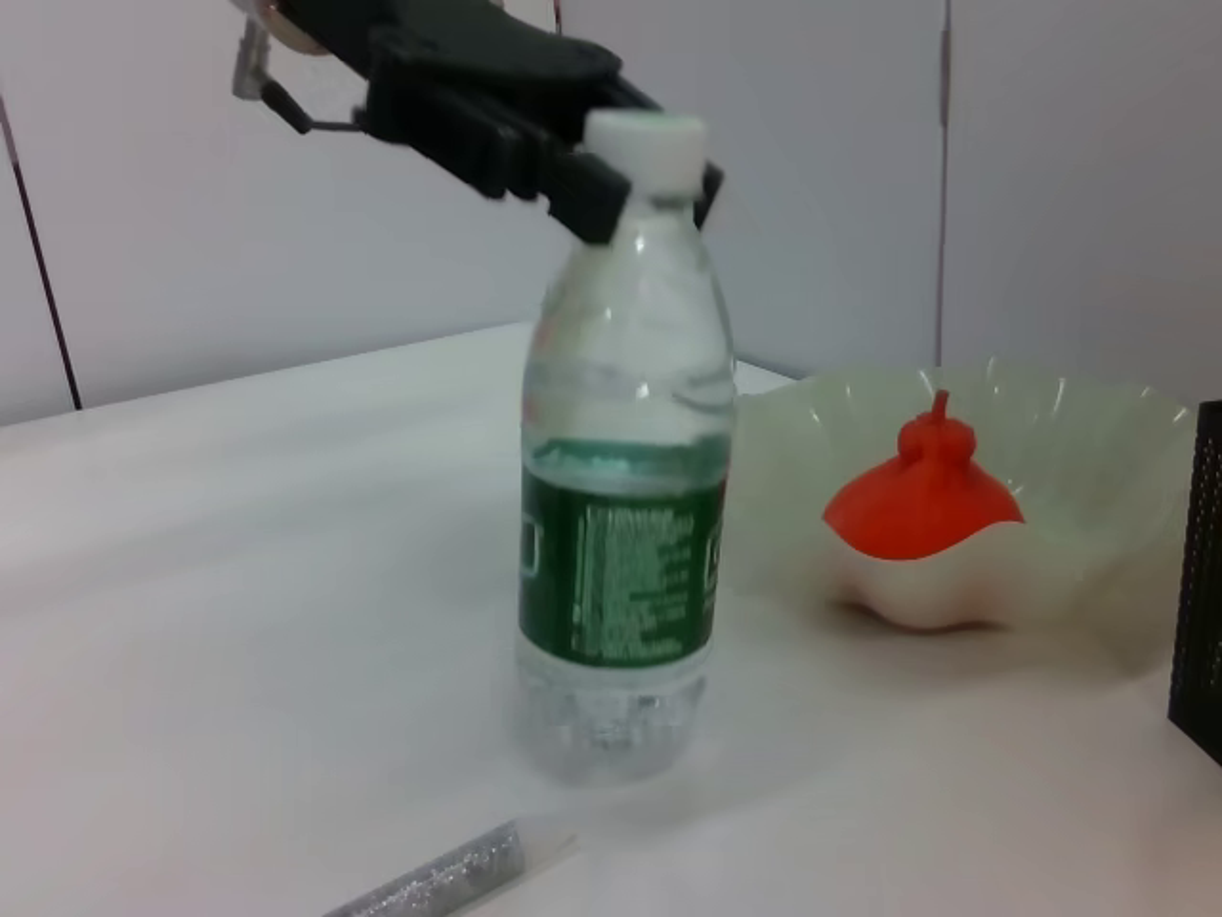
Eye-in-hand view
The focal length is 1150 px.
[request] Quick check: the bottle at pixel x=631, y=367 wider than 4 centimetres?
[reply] Yes
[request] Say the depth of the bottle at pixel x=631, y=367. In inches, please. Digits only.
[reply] 12.4
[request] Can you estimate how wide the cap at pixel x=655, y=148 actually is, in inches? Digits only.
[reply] 0.8
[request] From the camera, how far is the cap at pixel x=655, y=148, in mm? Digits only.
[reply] 306
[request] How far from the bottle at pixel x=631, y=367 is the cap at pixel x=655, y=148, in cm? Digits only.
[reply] 5.8
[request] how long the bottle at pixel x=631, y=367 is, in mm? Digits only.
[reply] 209
